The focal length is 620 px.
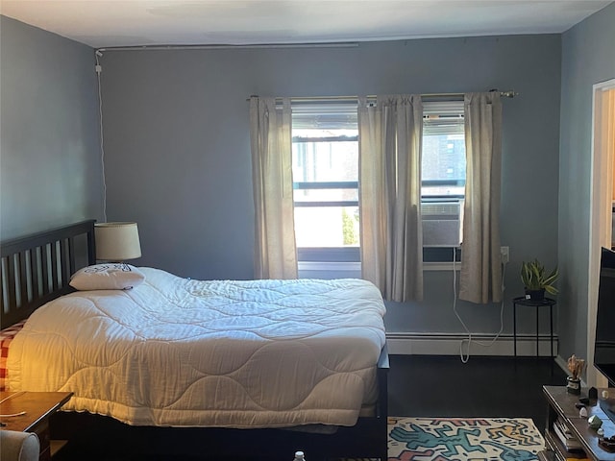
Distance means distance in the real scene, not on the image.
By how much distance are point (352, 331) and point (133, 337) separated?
111 centimetres

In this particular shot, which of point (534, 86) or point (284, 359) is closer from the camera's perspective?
point (284, 359)

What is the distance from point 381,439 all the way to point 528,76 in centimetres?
298

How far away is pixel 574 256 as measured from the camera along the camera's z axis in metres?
4.31

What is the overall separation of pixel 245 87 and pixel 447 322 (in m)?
2.41

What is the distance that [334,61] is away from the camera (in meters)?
4.70

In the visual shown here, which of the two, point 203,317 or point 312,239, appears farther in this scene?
point 312,239

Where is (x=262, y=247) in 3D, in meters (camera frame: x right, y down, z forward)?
(-0.34, 0.13, 4.73)

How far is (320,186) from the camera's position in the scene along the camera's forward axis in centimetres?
487

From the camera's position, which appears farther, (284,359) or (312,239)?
(312,239)

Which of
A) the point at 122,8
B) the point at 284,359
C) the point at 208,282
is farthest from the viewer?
the point at 208,282

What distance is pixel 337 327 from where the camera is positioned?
319 cm

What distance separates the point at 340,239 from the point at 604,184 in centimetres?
195

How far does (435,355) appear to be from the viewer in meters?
4.83

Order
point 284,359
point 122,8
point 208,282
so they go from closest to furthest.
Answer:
point 284,359, point 122,8, point 208,282

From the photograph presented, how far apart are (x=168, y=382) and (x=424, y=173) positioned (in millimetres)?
2638

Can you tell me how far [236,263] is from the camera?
4.95 meters

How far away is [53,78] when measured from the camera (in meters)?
4.14

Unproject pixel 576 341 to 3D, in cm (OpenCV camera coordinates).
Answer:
(186, 77, 428)

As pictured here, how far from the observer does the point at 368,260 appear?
471 cm

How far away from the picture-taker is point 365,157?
464 centimetres

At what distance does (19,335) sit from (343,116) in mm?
2744

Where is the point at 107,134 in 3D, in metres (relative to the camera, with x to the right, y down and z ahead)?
(-1.59, -0.76, 4.89)
